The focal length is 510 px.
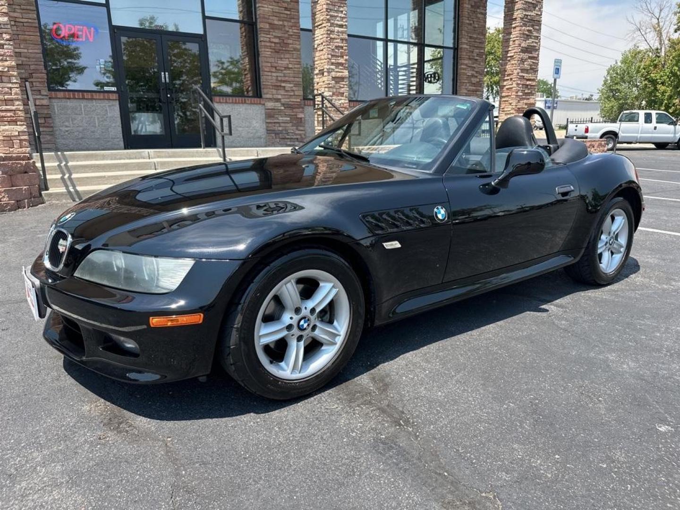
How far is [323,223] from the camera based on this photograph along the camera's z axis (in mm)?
2412

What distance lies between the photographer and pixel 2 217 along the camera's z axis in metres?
6.81

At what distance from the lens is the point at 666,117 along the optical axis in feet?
78.7

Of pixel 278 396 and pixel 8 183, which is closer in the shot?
pixel 278 396

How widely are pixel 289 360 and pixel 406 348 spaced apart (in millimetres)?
922

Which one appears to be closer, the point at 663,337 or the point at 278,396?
the point at 278,396

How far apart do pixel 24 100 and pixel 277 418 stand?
9.74m

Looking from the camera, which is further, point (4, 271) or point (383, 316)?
point (4, 271)

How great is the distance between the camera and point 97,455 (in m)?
2.06

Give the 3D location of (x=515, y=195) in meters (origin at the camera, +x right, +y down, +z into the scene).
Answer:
(1.14, -0.39, 3.28)

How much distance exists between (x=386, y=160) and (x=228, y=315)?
60.5 inches

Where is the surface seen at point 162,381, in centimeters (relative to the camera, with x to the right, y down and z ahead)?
(-76, 54, 217)

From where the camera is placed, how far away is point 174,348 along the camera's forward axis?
212 cm

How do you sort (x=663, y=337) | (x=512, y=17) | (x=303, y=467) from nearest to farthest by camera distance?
(x=303, y=467) → (x=663, y=337) → (x=512, y=17)

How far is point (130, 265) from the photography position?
6.97ft

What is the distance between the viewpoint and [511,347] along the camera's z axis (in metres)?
3.11

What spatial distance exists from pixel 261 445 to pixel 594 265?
10.4ft

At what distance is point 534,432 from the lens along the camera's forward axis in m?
2.26

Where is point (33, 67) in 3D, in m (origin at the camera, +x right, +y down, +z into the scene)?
(-5.70, -3.48, 9.38)

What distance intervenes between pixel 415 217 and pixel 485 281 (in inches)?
31.5

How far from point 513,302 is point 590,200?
0.97 metres

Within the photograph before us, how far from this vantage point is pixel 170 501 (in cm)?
182

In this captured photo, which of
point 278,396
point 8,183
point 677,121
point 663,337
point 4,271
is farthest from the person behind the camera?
point 677,121
